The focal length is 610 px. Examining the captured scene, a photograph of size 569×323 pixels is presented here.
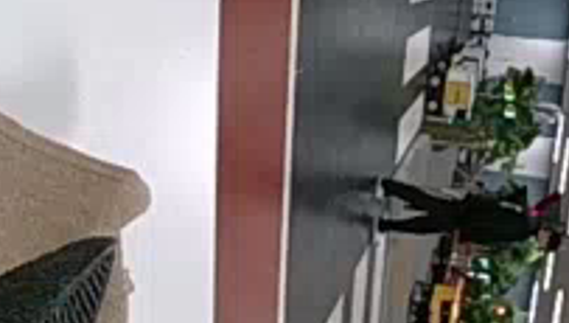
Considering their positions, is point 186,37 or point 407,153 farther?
point 407,153

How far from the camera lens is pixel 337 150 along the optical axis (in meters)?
4.52

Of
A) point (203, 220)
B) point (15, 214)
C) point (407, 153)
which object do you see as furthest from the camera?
point (407, 153)

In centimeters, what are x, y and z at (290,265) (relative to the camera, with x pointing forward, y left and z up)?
(383.1, -4.6, -62.9)

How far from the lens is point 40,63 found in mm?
408

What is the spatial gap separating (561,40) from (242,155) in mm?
11183

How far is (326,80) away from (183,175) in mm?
3453

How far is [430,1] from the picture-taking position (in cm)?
810.8

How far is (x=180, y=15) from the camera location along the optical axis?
55.4 cm

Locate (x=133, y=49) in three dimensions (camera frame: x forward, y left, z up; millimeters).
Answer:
(499, 121, 92)

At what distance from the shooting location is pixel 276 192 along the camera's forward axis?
3.36 m

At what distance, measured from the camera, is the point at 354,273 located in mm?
5761

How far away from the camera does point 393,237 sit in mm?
7431

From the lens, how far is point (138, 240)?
558mm

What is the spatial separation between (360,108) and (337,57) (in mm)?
923

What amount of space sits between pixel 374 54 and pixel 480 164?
16.587 feet

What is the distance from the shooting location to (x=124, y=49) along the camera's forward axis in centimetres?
48.9

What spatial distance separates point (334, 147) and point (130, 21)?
157.39 inches

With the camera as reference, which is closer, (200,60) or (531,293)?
(200,60)

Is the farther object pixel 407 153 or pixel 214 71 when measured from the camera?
pixel 407 153

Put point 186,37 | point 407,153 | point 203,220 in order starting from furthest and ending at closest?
point 407,153 → point 203,220 → point 186,37

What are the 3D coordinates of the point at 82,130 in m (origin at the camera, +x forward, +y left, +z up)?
(0.460, 0.146, 0.024)

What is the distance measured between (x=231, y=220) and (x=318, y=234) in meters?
1.59
